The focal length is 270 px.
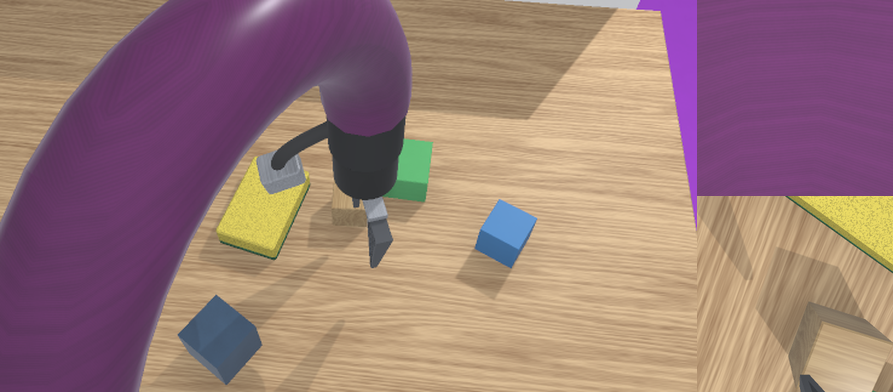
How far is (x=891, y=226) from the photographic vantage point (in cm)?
14.9

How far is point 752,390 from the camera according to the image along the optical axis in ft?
0.637

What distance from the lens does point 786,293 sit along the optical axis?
18.0 cm

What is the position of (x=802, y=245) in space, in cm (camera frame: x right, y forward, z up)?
(0.5, 17.4, 3.1)

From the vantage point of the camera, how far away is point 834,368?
151 mm

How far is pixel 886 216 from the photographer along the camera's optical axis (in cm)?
14.7

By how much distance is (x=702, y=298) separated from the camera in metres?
0.173

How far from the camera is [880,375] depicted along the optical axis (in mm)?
204

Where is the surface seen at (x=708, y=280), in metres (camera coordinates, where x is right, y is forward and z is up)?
(-0.057, 0.171, 0.009)

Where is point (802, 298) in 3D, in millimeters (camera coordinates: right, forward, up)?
(5, 182, -3)

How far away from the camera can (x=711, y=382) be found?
0.188 m

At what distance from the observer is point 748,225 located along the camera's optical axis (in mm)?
166
